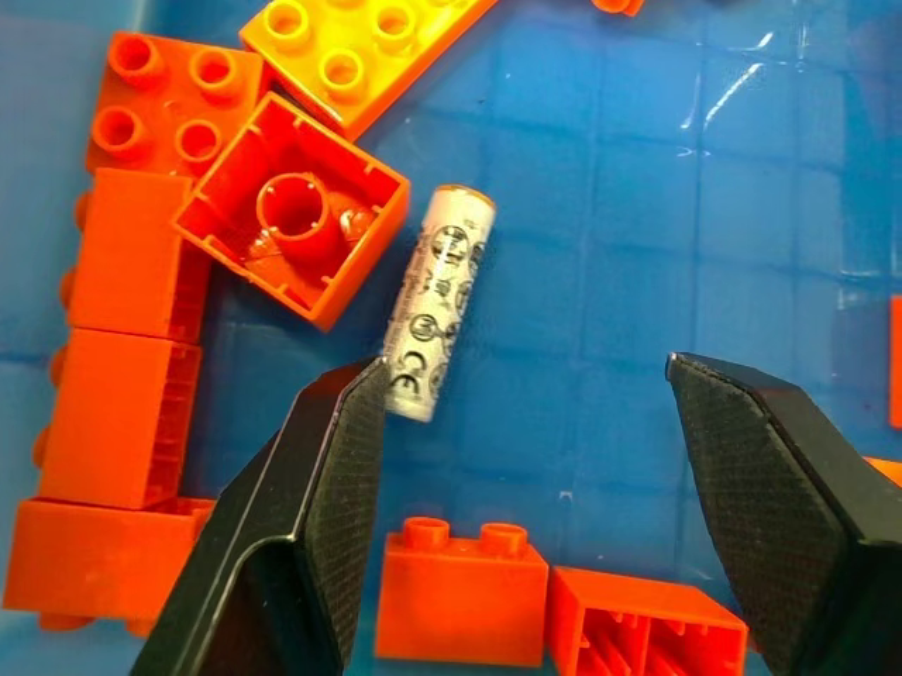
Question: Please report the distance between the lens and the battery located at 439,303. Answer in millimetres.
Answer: 113 millimetres

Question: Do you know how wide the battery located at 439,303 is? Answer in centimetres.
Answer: 1.4 centimetres

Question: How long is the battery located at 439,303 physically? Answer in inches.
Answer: 1.9 inches

